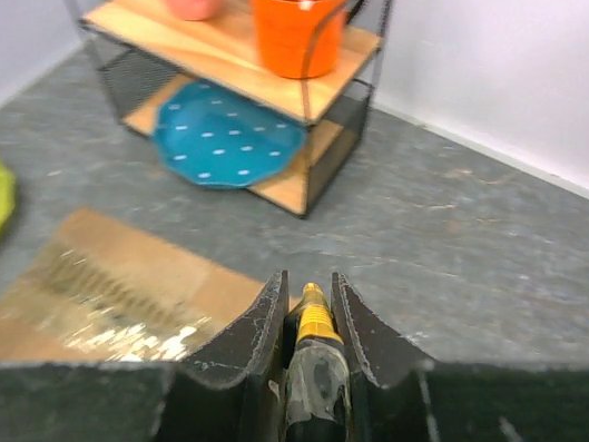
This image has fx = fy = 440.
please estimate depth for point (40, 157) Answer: Relative to the camera, point (40, 157) sits at a depth of 58.9 centimetres.
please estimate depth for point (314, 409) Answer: Relative to the camera, point (314, 409) sits at a depth of 7.6 centimetres.
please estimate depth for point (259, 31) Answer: Relative to the camera, point (259, 31) sits at a depth of 40.2 centimetres.
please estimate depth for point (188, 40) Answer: Relative to the camera, point (188, 40) sits at a depth of 46.0 centimetres.
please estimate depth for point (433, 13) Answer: Relative to the camera, point (433, 13) sits at a depth of 52.7 centimetres.
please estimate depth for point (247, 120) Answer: Relative to the camera, point (247, 120) sits at a depth of 59.4 centimetres.
